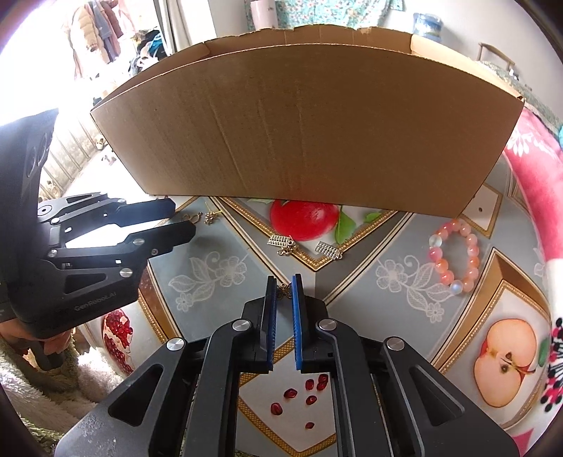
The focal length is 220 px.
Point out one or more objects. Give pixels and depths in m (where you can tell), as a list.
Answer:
- tiny bronze butterfly charm (284, 288): 0.130 m
- pink bead bracelet (454, 257)
- fruit-print tablecloth (225, 271): 0.141 m

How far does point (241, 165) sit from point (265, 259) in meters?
0.066

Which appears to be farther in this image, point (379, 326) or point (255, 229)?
point (255, 229)

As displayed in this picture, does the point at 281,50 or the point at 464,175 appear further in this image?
the point at 464,175

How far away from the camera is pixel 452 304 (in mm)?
106

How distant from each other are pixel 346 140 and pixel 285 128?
0.033m

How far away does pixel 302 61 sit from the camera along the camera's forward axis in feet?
0.233

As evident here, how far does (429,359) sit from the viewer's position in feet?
0.300

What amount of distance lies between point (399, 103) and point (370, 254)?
9.4 centimetres

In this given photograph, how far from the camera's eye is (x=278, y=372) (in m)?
0.102

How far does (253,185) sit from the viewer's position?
0.515ft

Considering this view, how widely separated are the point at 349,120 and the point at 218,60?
0.070 m

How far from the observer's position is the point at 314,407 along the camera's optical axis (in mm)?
88

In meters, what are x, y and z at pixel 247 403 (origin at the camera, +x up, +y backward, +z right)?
(-0.097, -0.092, -0.023)

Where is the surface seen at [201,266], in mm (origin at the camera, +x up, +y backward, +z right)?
(-25, -145, -62)

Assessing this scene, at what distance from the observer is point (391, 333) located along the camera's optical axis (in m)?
0.105

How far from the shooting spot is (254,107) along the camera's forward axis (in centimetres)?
9.7

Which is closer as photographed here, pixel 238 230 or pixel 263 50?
pixel 263 50
